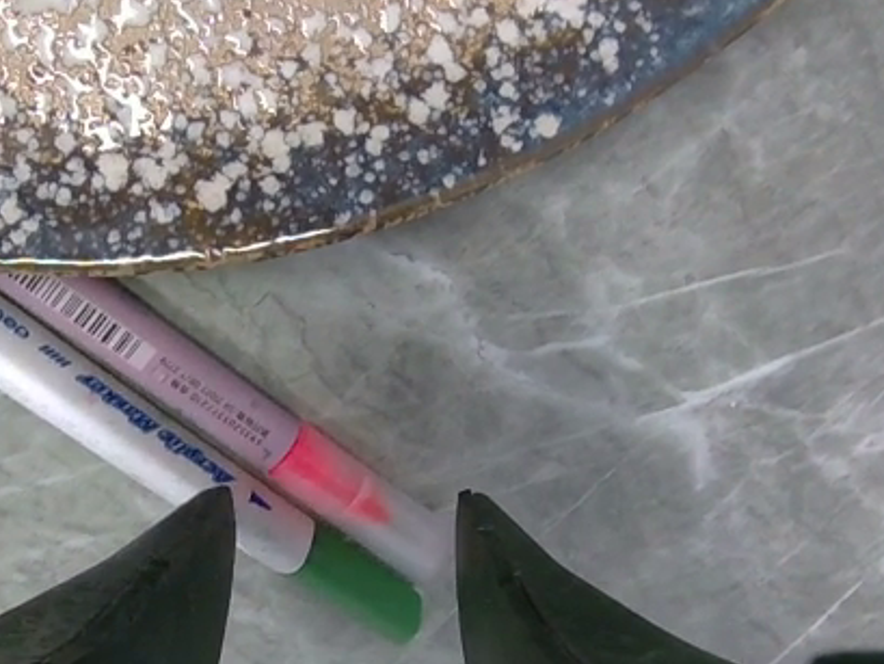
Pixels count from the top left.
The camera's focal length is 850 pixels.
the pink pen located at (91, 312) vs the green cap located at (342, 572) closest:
The pink pen.
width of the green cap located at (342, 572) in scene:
11 mm.
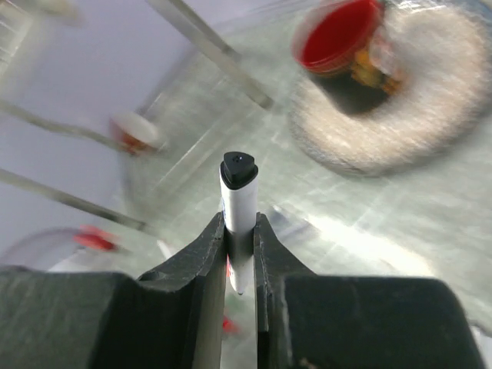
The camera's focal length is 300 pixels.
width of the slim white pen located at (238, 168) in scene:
12 mm.
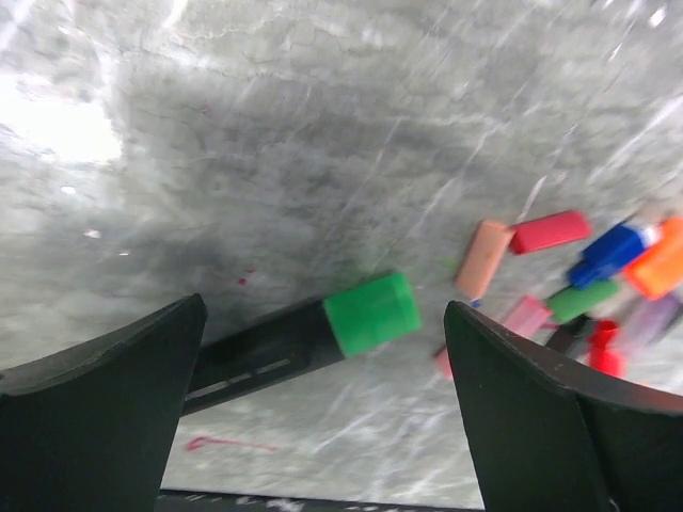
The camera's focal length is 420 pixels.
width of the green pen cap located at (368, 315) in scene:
23 mm.
